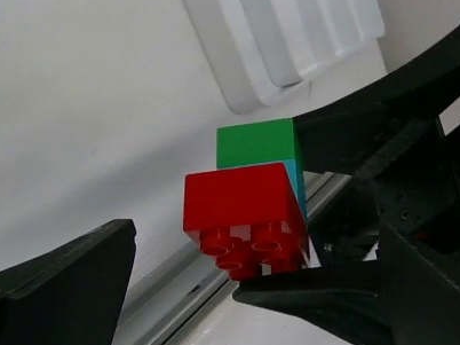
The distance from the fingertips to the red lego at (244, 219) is 1.8 centimetres.
